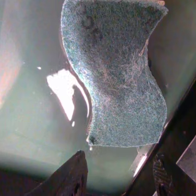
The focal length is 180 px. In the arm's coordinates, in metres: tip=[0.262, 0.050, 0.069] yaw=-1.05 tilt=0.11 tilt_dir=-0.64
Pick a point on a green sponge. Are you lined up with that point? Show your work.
Green sponge: at (114, 76)
Spot straight below the gripper: (112, 113)
Gap right in the image ≈ 0.001 m
Gap up in the image ≈ 0.032 m
Image right, in the arm's axes = (cos(yaw), sin(yaw)) = (cos(-1.05), sin(-1.05)) = (0.498, -0.867)
Image up, in the arm's axes = (-sin(yaw), cos(yaw)) = (0.867, 0.498)
Move = gap right * image right + gap up * image up = 0.001 * (0.498, -0.867) + 0.032 * (0.867, 0.498) = (0.028, 0.015) m
New position = tip + move = (0.262, 0.050) + (0.028, 0.015) = (0.290, 0.065) m
Distance to move = sqrt(0.028^2 + 0.015^2) = 0.032 m
Lined up (within 0.02 m)? 0.032 >= 0.02, so no
